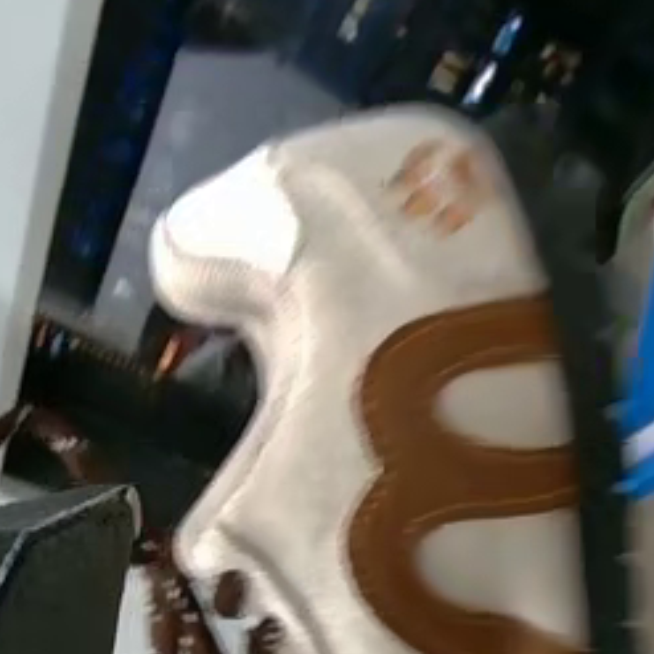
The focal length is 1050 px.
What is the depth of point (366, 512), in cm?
14.7
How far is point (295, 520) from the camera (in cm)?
14.8
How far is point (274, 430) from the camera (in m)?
0.151
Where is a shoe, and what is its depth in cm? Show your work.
Pixel: (411, 517)
Endpoints: (175, 546), (624, 508)
Span in the image = √((624 − 175)² + (546 − 508)²) = 451 px
Actual span ≈ 6.5 cm
Distance = focal length × actual span ÷ span in the image = 1050 × 6.5 ÷ 451 = 15.1 cm
